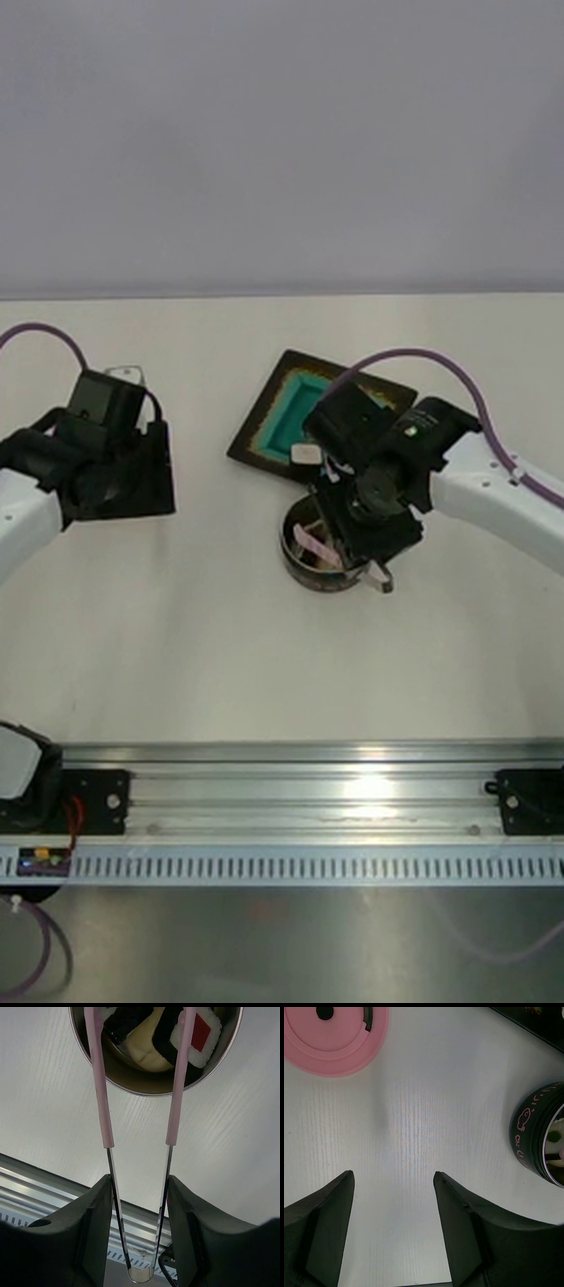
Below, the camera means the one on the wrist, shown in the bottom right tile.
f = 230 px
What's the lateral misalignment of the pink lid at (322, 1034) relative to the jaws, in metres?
0.074m left to line up with the pink lid at (322, 1034).
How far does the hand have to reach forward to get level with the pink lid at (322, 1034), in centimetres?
About 14.6cm.
